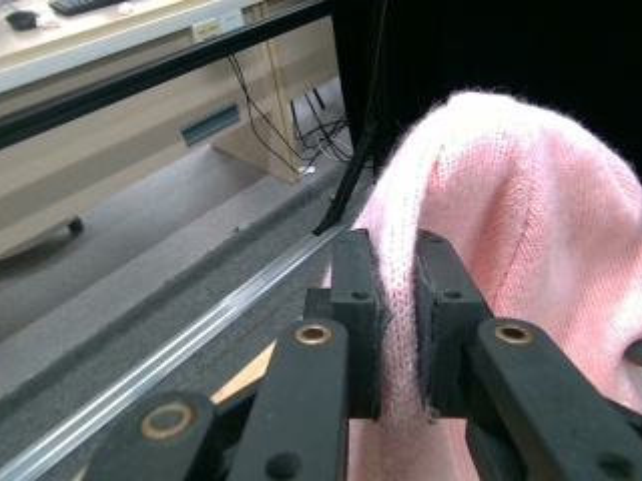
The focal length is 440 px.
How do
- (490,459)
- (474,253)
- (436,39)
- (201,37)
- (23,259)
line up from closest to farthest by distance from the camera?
(490,459) → (474,253) → (201,37) → (436,39) → (23,259)

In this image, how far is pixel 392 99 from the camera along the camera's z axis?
4.670ft

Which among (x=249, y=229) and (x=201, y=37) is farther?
(x=249, y=229)

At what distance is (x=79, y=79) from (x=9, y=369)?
815 mm

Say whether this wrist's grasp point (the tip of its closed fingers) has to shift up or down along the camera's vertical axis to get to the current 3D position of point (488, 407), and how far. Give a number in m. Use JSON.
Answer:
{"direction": "down", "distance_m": 0.019}

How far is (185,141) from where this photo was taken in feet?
4.451

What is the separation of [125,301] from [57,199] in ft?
1.225

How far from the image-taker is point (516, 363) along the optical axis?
0.061 meters

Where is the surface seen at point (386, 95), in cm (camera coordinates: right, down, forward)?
(20.9, -46.2, 137.1)

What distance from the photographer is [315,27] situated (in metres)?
1.530

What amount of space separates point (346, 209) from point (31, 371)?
3.499 feet

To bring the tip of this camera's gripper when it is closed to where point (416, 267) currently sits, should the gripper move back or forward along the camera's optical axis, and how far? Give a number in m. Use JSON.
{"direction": "back", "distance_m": 0.021}

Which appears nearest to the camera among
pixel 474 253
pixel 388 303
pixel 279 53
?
pixel 388 303

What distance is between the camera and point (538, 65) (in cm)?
116.2

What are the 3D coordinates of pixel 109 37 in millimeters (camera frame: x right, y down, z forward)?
(-509, -492, 1072)

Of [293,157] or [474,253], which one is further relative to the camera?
[293,157]

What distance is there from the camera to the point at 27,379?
1.208 metres

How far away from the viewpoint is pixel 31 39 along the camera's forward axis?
1.050 metres

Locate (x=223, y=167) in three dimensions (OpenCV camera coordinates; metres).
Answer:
(-0.412, -0.313, 1.886)

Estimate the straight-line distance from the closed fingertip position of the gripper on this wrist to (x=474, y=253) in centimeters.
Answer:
3.9

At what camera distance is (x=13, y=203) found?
1.096 m

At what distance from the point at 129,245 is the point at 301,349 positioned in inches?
64.97

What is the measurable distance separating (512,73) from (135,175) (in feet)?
3.715

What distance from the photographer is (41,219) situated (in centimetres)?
115.6

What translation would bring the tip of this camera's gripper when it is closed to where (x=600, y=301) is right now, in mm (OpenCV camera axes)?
(104, 19, 66)

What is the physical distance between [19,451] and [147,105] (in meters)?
0.920

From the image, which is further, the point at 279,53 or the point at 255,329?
the point at 279,53
